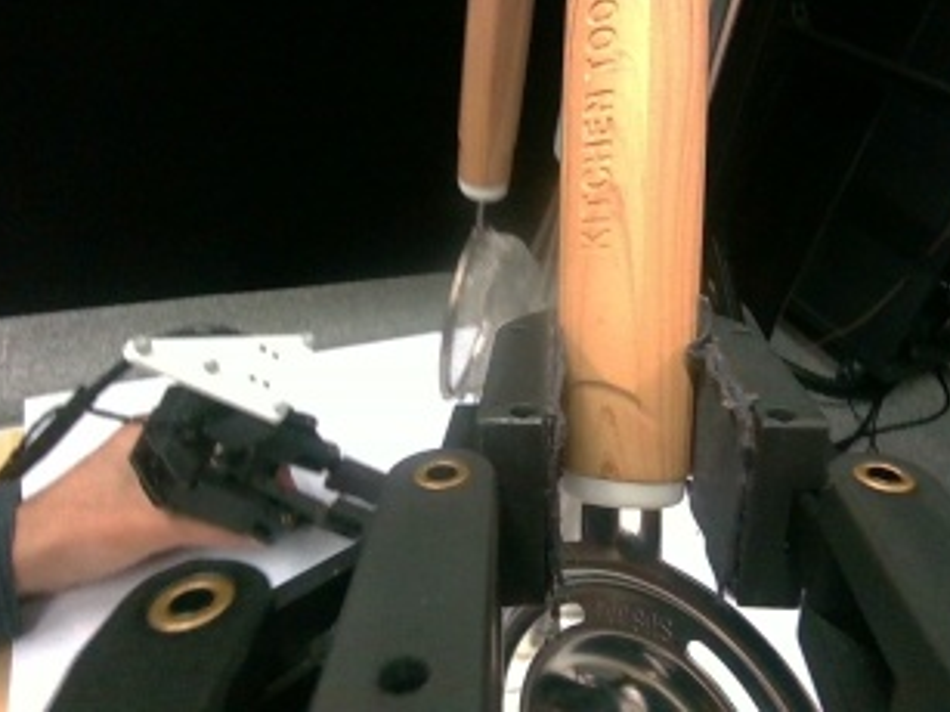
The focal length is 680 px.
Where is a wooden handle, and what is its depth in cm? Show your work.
Pixel: (635, 7)
Opposite edges: (563, 235), (702, 239)
Size in pixels = √((702 - 563)² + (239 - 235)²) = 139 px
True size ≈ 2.0 cm
Depth = focal length × true size / size in pixels = 680 × 2.0 / 139 = 9.8 cm
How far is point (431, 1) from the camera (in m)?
1.240
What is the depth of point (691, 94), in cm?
9.7
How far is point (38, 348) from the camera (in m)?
1.351
